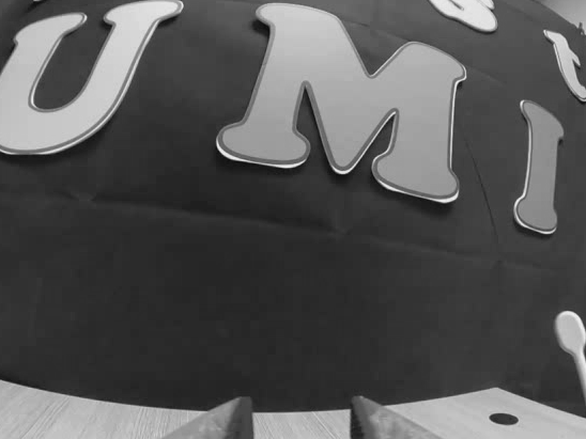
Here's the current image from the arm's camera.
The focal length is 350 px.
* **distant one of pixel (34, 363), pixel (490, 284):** pixel (490, 284)
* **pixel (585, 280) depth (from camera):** 62.3 cm
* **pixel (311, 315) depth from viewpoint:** 46.2 cm
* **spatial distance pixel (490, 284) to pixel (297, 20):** 60.7 cm
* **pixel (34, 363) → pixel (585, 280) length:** 117.3 cm
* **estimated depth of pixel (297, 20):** 47.0 cm
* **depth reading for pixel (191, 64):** 43.4 cm
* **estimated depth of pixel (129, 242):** 40.9 cm
